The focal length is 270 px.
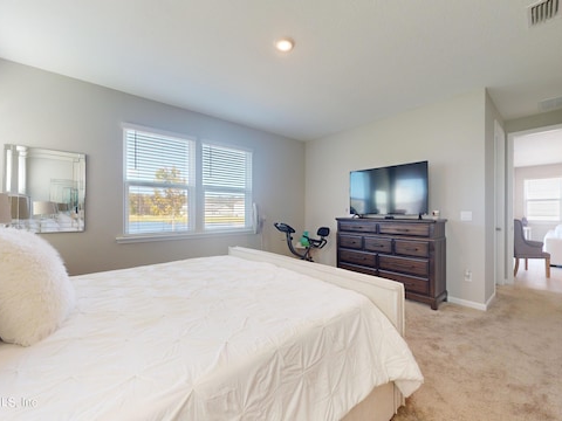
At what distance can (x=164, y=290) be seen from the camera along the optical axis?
5.56 feet

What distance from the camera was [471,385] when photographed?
1672 millimetres

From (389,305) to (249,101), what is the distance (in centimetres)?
296

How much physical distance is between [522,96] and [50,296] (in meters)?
4.60

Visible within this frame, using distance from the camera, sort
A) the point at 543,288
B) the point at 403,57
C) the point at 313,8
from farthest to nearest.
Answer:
the point at 543,288 → the point at 403,57 → the point at 313,8

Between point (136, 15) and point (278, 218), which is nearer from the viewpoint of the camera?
point (136, 15)

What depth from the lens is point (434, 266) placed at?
2958 millimetres

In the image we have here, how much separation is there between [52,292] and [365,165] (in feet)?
12.9

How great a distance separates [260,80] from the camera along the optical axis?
2.92 meters

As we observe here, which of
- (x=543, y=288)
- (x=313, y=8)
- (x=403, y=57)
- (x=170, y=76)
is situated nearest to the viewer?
(x=313, y=8)

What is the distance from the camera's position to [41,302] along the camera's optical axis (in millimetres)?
1116

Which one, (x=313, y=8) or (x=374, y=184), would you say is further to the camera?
(x=374, y=184)

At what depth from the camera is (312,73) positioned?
2.74m

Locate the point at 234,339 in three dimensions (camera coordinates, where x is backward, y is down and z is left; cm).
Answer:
(-103, 48, 17)

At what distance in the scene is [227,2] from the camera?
1.90 m

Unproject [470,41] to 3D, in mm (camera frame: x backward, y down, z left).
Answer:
(-2102, -1408, -1581)

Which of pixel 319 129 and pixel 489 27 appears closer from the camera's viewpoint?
pixel 489 27

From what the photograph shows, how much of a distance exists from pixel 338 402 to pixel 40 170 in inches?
134

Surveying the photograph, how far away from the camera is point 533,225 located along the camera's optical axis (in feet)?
22.9

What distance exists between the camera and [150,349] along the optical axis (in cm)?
99

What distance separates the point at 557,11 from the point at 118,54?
352 centimetres

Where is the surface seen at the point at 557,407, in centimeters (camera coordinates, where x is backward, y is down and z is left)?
(-145, 116, -164)

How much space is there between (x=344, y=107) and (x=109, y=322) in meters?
3.40
